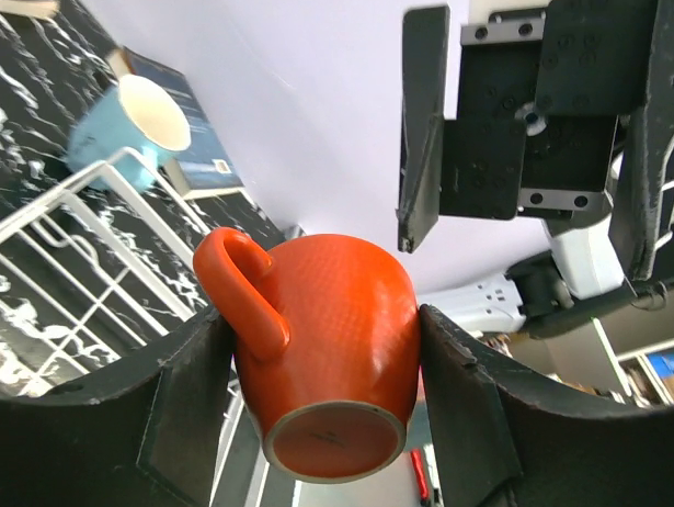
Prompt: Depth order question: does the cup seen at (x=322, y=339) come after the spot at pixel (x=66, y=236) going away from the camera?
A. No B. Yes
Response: A

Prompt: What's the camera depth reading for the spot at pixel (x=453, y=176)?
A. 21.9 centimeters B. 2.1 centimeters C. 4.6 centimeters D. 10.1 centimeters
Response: A

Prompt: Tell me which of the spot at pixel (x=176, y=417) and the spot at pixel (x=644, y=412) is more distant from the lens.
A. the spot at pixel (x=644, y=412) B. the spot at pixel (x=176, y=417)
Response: B

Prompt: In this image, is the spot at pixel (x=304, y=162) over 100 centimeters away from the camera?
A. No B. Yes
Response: A

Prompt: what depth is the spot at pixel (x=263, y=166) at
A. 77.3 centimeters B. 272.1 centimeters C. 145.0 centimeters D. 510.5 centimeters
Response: A

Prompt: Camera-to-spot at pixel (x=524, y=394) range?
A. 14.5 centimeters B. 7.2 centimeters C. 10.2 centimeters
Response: B

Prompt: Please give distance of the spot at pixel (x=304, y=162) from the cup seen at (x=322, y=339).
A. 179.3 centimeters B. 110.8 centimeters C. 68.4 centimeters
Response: C

